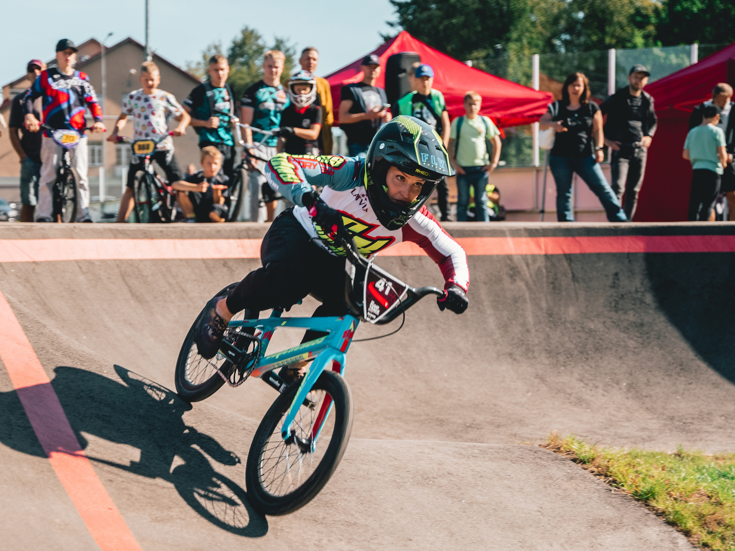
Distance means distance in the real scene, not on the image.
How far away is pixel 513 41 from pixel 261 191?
51.0m

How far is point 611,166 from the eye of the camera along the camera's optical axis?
9.95m

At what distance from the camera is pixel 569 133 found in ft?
30.4

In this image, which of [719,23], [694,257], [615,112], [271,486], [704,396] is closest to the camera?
[271,486]

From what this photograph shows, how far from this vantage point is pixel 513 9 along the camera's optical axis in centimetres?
5468

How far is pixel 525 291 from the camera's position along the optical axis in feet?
24.9

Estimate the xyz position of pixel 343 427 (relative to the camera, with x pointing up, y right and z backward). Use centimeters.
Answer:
(-73, -11, -332)

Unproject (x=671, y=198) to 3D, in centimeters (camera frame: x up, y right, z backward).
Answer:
(171, 671, -1541)

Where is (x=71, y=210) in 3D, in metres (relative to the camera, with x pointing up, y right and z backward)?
(0.76, -3.46, -8.07)

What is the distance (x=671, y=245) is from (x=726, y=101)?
115 inches

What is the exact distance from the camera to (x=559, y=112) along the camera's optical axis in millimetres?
9363

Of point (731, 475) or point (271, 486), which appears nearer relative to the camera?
point (271, 486)

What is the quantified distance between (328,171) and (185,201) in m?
5.24

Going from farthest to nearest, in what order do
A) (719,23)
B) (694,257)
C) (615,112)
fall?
(719,23), (615,112), (694,257)

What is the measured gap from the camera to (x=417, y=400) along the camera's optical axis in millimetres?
6036

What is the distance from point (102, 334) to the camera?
5677 millimetres

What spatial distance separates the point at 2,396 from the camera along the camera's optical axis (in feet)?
13.1

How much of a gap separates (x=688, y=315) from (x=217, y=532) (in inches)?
225

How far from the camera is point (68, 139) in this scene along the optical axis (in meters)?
7.81

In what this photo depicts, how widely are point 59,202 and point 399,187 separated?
18.9 feet

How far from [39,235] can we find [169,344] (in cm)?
160

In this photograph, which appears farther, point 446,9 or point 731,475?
point 446,9
